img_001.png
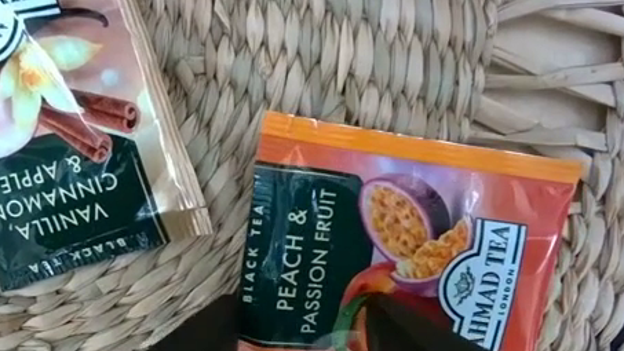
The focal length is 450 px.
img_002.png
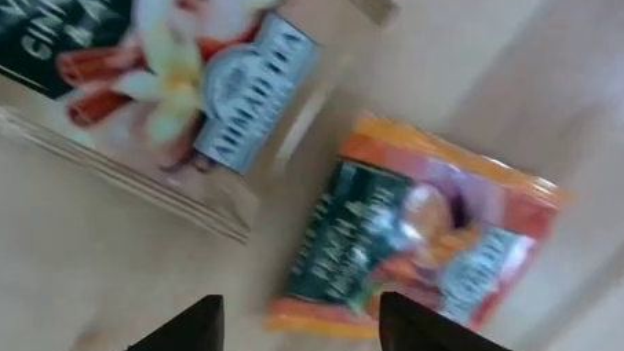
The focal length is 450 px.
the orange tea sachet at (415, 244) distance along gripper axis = 2.1 centimetres.
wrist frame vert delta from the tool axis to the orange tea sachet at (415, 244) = Up 1.1 centimetres.
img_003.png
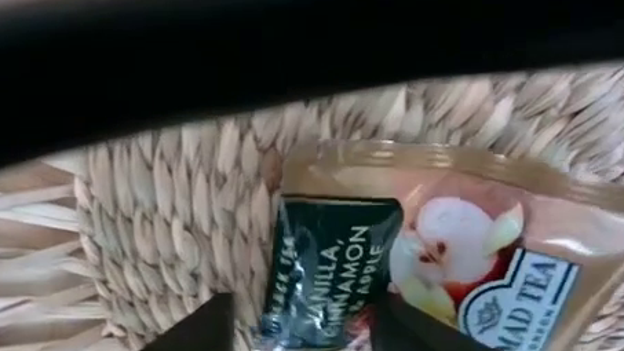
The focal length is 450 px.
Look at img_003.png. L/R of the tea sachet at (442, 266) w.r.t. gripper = Right.
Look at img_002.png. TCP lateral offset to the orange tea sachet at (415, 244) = Right 3.2 centimetres.
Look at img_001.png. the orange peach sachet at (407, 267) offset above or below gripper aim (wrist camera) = Up 1.4 centimetres.
